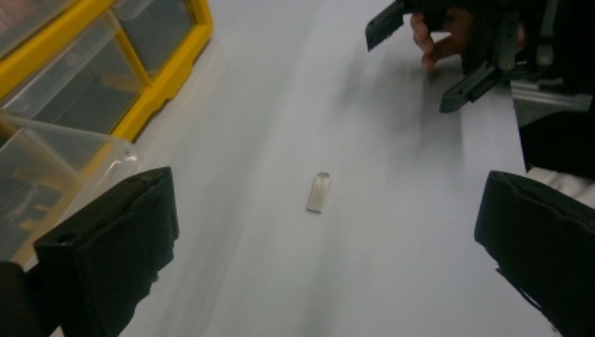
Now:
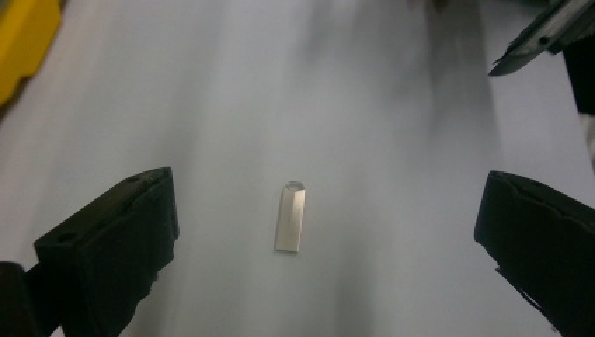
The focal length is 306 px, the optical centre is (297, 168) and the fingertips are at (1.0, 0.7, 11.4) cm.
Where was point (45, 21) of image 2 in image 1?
[185, 70]
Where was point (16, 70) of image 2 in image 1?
[165, 95]
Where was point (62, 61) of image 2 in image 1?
[188, 93]
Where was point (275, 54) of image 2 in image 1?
[320, 100]
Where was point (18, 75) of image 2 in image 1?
[165, 97]
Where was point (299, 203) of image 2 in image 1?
[325, 184]
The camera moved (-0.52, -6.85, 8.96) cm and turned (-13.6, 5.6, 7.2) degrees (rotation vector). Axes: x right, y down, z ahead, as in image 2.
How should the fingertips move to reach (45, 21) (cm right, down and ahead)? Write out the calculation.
Same point in image 1: (185, 70)
Lens distortion: small
Corrected for the turn = (185, 70) rotated by (13.6, -5.6, -7.2) degrees = (116, -5)
Shift in x = 116 - 45 = 71 px
Pixels from centre = 116 - 297 = -181 px
Depth = (focal length * move right - pixels from centre * move ahead) / shift = (306 * (-0.52) - (-181) * 8.96) / 71 = (-159.12 - (-1621.76)) / 71 = 1462.64 / 71 = 20.6 cm
Right of the camera ~ -17.2 cm
Down from the camera ~ -10.0 cm
Offset = (right, down, depth) - fingertips = (-17.2, -10.0, 20.6) - (1.0, 0.7, 11.4) = (-18.2, -10.7, 9.2) cm
Between the fingers? no
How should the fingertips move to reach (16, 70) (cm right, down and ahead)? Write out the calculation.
Same point in image 1: (165, 95)
Lens distortion: small
Corrected for the turn = (165, 95) rotated by (13.6, -5.6, -7.2) degrees = (100, 28)
Shift in x = 100 - 16 = 84 px
Pixels from centre = 100 - 297 = -197 px
Depth = (focal length * move right - pixels from centre * move ahead) / shift = (306 * (-0.52) - (-197) * 8.96) / 84 = (-159.12 - (-1765.12)) / 84 = 1606 / 84 = 19.1 cm
Right of the camera ~ -17.8 cm
Down from the camera ~ -6.2 cm
Offset = (right, down, depth) - fingertips = (-17.8, -6.2, 19.1) - (1.0, 0.7, 11.4) = (-18.8, -6.9, 7.7) cm
Between the fingers? no
